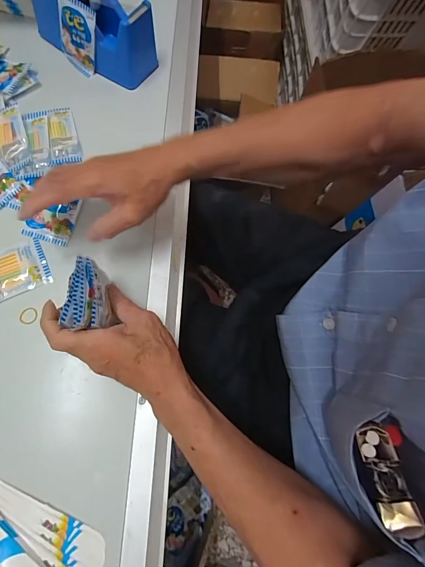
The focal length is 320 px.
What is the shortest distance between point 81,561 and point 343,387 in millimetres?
292

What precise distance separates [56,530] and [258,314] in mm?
337

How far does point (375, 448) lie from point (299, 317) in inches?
6.13

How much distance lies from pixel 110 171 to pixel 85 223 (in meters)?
0.124

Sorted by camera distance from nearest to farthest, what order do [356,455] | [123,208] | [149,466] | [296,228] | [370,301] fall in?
[356,455]
[123,208]
[370,301]
[149,466]
[296,228]

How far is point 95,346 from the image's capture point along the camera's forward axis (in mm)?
289

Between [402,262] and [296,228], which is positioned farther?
[296,228]

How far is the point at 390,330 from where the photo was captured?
0.961 feet

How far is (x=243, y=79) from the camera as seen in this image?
102.0 cm

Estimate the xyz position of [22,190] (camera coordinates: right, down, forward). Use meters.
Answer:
(-0.259, -0.129, 0.378)

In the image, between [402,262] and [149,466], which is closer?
[402,262]

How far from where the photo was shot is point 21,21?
1.496ft

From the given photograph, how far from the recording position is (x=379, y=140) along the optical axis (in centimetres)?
34.4

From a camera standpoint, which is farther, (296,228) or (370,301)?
(296,228)

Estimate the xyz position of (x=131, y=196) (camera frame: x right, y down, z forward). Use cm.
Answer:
(-8.2, -8.7, 29.1)

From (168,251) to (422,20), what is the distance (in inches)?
35.73

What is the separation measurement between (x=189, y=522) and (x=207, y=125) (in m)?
1.003

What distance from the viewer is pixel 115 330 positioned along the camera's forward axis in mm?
300

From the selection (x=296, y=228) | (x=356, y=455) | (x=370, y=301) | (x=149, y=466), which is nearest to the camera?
(x=356, y=455)

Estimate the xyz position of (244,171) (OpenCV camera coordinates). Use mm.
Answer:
(25, -122, 339)

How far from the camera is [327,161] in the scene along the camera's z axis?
351 millimetres

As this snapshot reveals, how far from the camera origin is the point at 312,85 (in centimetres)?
87.9

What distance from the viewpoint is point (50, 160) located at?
38.8 centimetres
